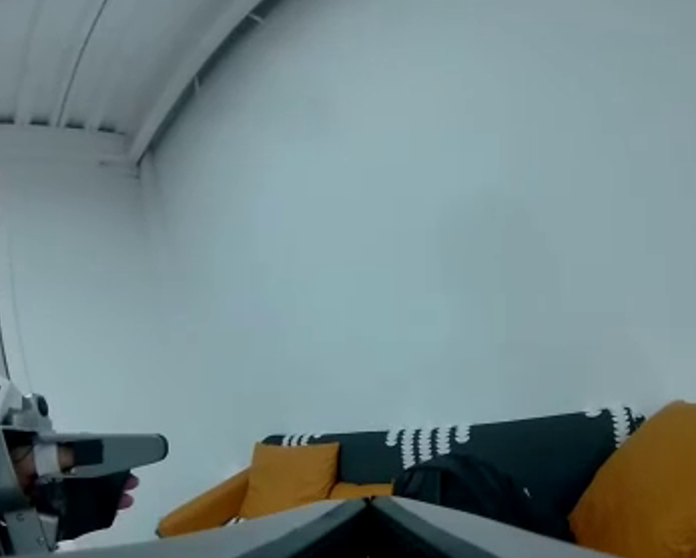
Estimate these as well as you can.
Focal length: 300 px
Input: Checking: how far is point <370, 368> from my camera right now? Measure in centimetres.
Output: Around 106.7 cm.
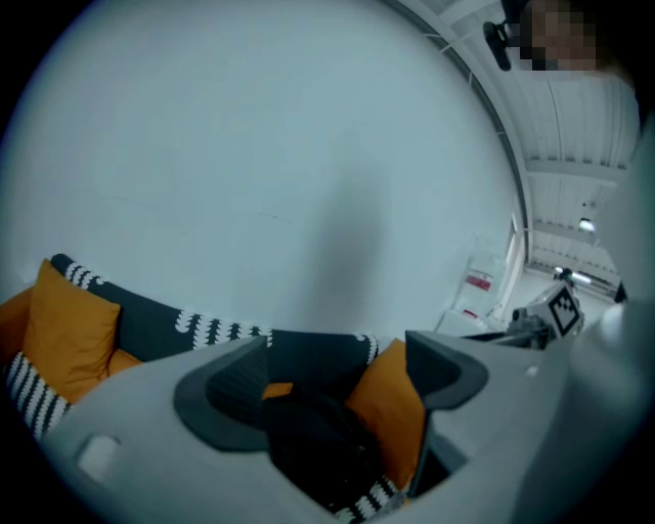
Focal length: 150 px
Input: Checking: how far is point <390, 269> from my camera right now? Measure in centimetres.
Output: Around 63.5 cm.
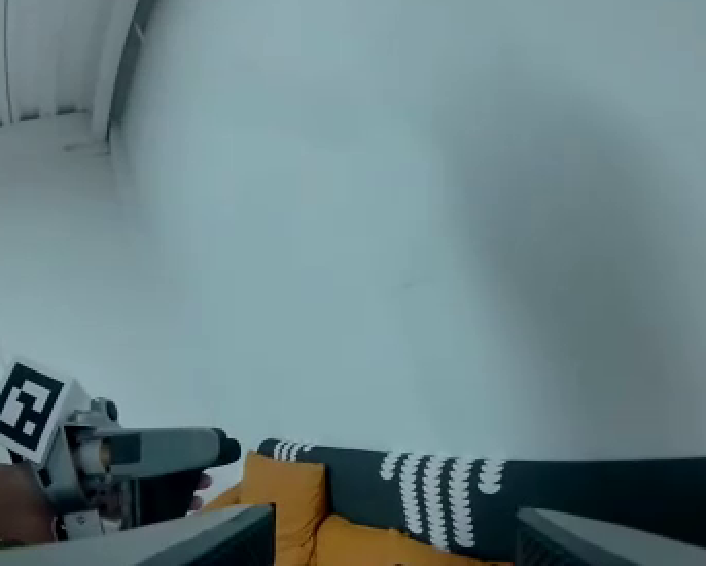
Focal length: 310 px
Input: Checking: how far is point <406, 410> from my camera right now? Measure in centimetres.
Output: Around 62.2 cm.
